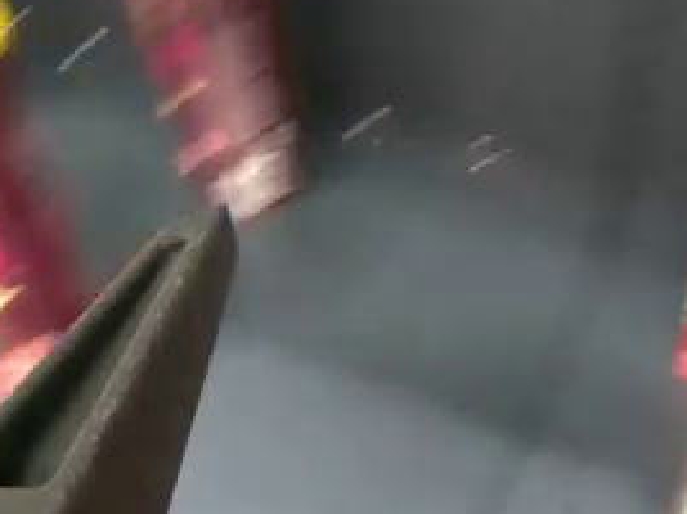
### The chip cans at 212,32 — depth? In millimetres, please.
526 mm

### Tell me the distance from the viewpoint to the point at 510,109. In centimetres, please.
51.9 cm

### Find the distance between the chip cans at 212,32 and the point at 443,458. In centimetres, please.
28.9 cm

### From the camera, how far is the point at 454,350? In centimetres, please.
49.2 cm

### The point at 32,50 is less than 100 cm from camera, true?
Yes

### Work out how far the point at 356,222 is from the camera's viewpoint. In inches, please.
23.0 in

